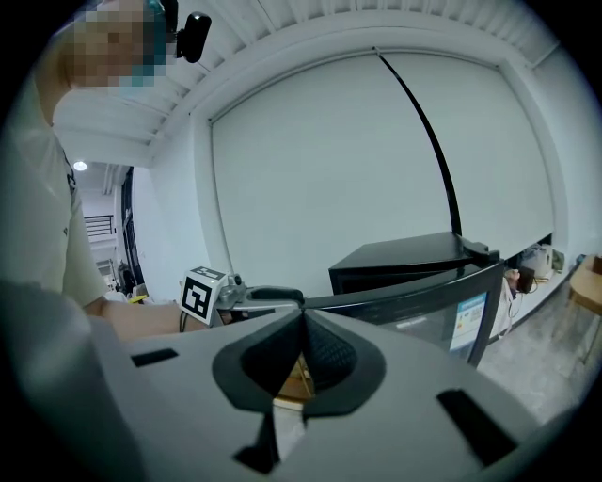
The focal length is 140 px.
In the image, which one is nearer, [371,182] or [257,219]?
[371,182]

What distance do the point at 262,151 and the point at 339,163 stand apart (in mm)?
603

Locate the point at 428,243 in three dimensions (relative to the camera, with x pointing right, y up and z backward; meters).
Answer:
(0.387, -0.009, -0.355)

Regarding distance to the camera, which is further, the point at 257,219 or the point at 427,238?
the point at 257,219

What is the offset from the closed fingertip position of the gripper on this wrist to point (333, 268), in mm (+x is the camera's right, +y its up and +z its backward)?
(91, -27, -283)

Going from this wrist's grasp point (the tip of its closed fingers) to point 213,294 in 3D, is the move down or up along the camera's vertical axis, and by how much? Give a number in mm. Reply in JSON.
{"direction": "down", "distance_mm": 25}

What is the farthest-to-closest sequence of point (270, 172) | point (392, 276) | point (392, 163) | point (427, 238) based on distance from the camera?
point (270, 172) → point (392, 163) → point (427, 238) → point (392, 276)

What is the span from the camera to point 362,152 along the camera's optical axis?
802mm

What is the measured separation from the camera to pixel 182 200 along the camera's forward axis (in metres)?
1.07

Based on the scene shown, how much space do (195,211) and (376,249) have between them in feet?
4.33

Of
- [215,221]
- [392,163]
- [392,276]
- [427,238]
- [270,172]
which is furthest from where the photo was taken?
[215,221]

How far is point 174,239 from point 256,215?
100.4 cm

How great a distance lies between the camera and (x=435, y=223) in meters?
0.73

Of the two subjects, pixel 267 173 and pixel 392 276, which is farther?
pixel 267 173

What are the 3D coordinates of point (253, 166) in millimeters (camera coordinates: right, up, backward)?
(-400, 594, -1026)

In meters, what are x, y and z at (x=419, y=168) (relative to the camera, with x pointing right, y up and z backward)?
(0.750, 0.470, -0.711)

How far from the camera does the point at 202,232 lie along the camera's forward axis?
1.00 metres

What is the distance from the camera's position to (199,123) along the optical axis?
1.01 m

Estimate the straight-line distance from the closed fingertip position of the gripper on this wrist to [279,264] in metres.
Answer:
0.98

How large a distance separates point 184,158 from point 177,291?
1470 mm

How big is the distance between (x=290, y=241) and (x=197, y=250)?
0.83 metres

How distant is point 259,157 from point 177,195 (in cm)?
92.7

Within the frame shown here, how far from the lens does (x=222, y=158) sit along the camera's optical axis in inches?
43.64

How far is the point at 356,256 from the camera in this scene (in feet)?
1.51

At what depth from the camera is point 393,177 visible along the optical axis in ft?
2.53

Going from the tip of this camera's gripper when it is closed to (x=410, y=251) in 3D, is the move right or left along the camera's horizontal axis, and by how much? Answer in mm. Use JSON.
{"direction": "right", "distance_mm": 301}

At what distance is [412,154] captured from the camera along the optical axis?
70.9cm
